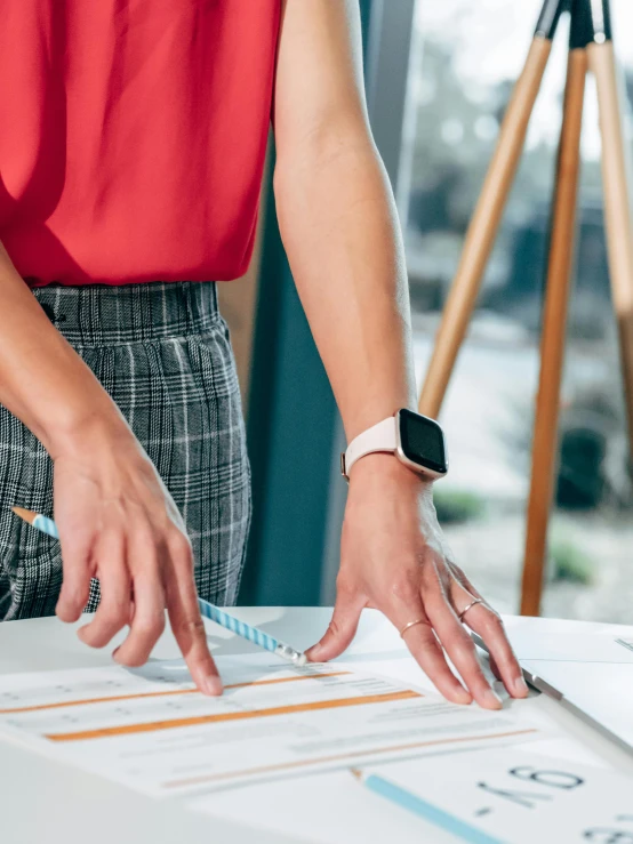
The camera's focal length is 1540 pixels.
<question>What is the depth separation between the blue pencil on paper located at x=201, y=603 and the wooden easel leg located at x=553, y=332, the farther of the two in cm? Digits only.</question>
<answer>82.1</answer>
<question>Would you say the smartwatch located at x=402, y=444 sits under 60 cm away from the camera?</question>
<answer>no</answer>
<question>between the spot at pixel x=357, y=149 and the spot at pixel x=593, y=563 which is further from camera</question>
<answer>spot at pixel x=593, y=563</answer>
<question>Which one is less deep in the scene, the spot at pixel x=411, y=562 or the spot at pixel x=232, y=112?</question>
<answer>spot at pixel x=411, y=562</answer>
